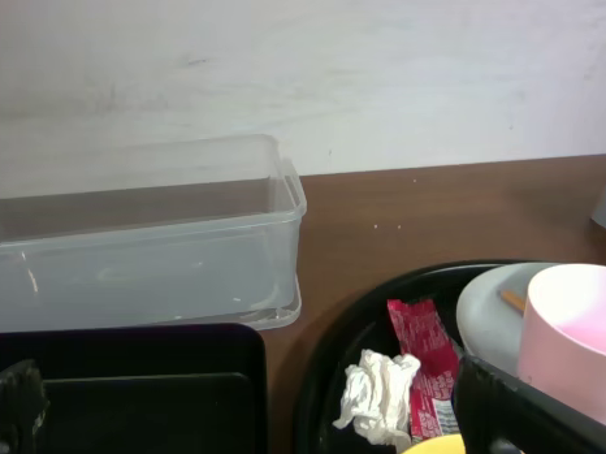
**Question:** What's the approach-axis offset to the red snack wrapper from the fingertips? Report lengths in cm.
**Answer:** 19.4

**Question:** Determine the displacement, expressed in the gripper frame, that brings the fingertips to the round black tray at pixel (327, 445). Report lengths in cm. Positive means right and up and forward.
**Answer:** [+4.6, -15.9, +10.4]

**Question:** Is the gap between the fingertips and the white tissue smaller than 50 cm?
**Answer:** Yep

**Question:** In which lateral direction, left or right, does the red snack wrapper sit relative to the gripper?
**Answer:** right

